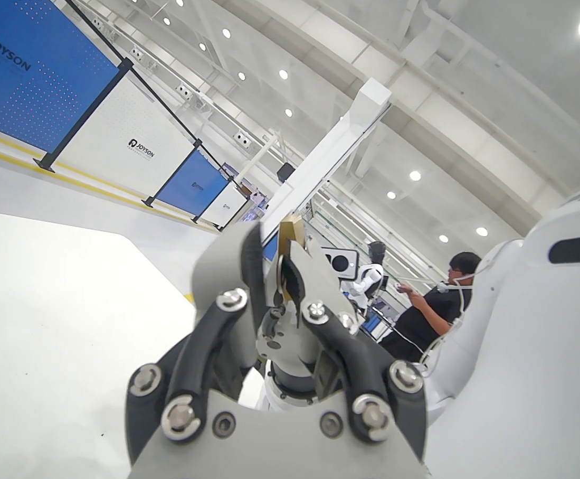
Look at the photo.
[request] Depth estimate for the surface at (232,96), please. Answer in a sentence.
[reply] I'd estimate 21.5 feet.
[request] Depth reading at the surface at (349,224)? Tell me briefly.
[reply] Somewhere near 21.9 feet.
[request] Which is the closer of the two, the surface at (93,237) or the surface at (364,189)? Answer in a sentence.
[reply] The surface at (93,237) is nearer the lens.
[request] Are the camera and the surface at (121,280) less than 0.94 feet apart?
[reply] No.
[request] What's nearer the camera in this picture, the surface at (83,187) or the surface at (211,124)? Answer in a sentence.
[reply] That would be the surface at (83,187).
